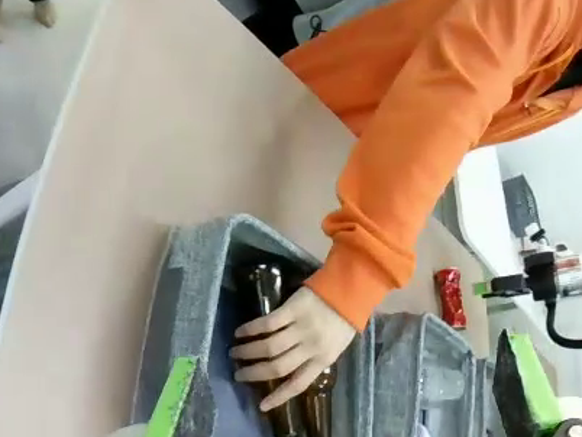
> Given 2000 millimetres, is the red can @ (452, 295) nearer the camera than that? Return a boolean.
True
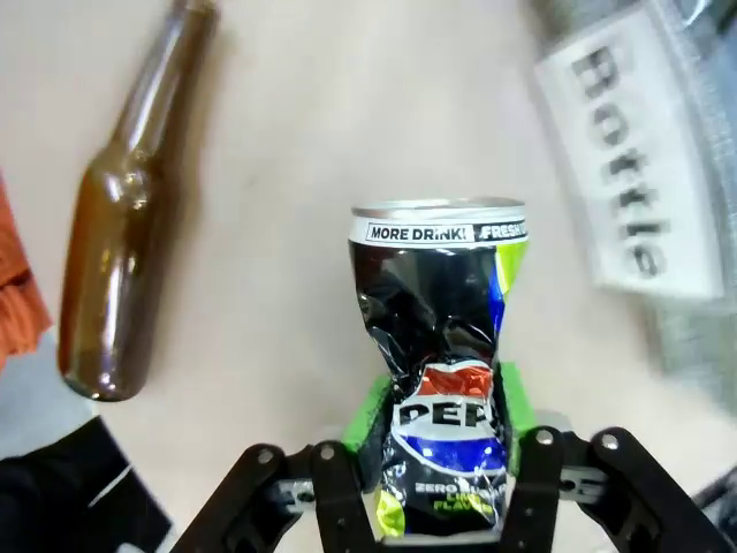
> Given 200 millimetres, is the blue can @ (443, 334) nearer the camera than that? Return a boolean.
True
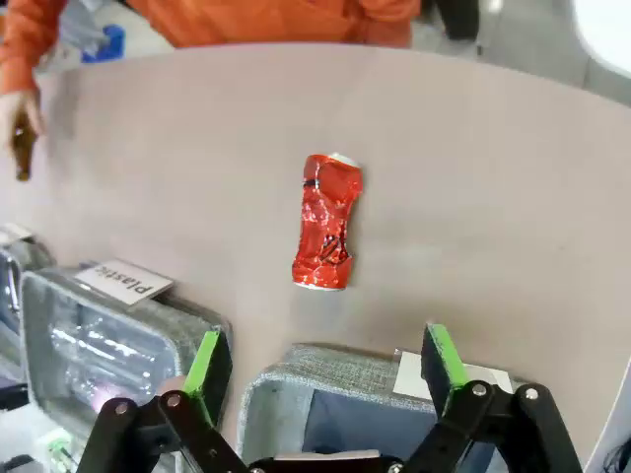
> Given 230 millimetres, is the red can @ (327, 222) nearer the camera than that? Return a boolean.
False
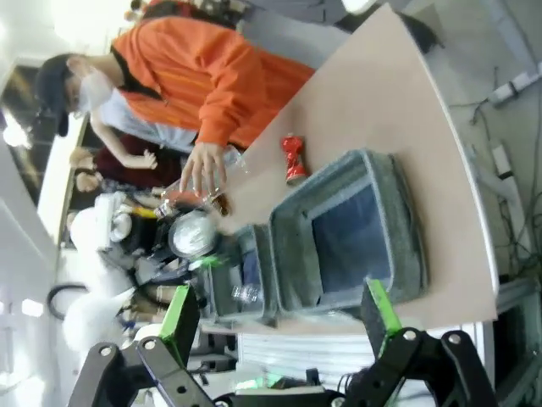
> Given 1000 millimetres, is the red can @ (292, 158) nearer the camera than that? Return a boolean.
True
